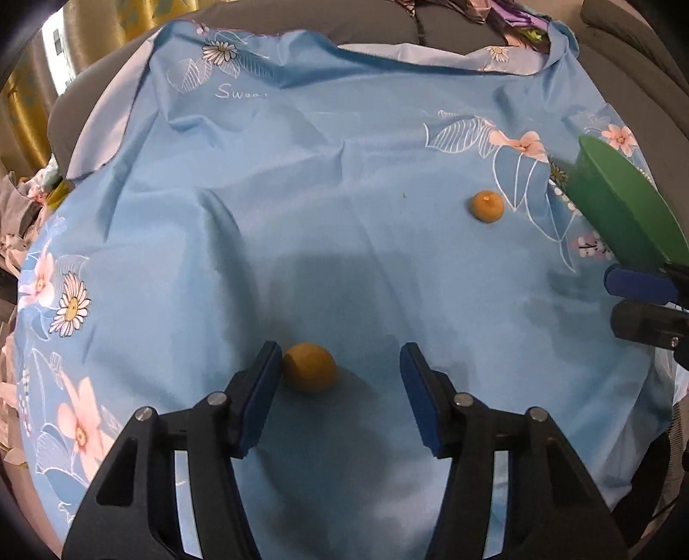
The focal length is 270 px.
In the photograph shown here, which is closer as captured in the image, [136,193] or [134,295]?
[134,295]

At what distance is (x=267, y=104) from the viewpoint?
0.238m

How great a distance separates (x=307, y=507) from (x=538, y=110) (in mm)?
716

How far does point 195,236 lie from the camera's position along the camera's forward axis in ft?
0.460

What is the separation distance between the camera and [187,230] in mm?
145

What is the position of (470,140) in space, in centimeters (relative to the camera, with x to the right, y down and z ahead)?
(12.6, -14.3, 21.9)

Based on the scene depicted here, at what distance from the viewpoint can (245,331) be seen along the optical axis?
12.0 centimetres

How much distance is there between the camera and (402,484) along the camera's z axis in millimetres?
102

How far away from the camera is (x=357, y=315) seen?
150mm

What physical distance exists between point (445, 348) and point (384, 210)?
0.108m

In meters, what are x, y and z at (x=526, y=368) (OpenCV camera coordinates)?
(0.112, 0.053, 0.129)

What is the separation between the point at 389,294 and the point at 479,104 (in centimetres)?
37.8

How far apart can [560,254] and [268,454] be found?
0.830ft

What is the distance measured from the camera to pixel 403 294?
15.7 cm

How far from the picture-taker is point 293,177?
0.181 metres

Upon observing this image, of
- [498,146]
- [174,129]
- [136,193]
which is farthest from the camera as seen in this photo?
[174,129]

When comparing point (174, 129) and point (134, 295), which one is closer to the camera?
point (134, 295)

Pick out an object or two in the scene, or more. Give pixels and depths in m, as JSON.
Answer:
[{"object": "small yellow-brown ball", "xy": [310, 367], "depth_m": 0.114}, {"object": "blue flowered cloth", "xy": [345, 241], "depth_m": 0.176}]
